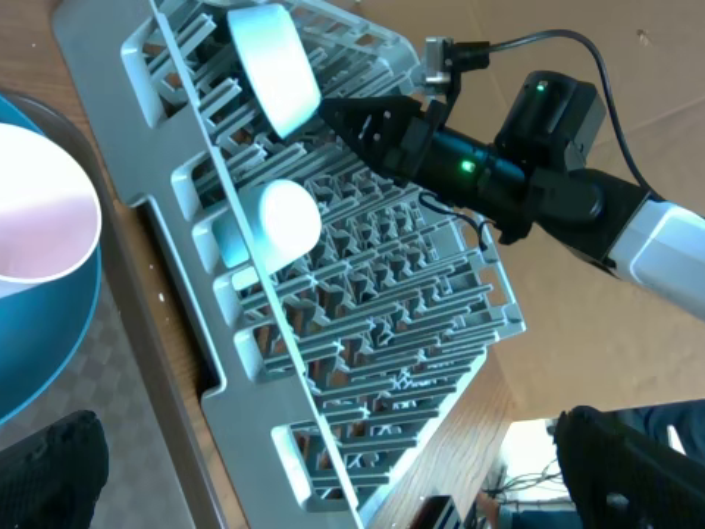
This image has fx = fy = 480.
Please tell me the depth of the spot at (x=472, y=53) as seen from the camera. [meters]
The spot at (x=472, y=53) sits about 0.404 m away.
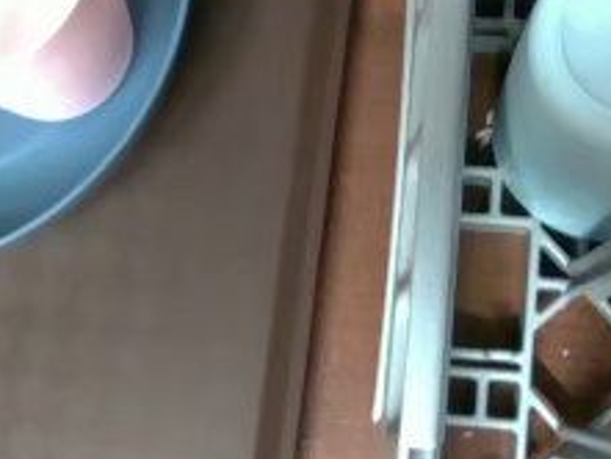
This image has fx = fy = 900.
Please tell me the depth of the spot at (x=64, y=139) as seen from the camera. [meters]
The spot at (x=64, y=139) sits about 0.324 m away.
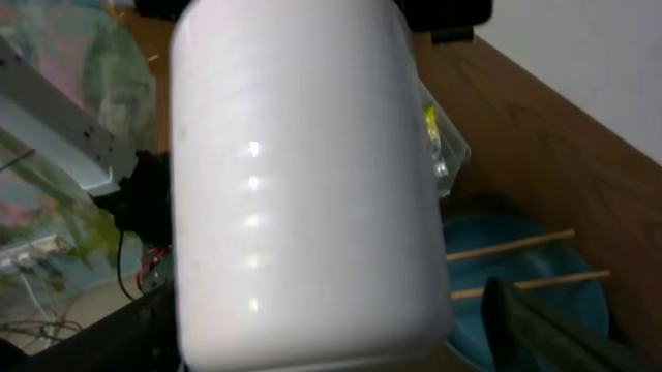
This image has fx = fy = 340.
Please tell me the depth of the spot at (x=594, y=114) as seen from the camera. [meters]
The spot at (x=594, y=114) sits about 0.598 m away.
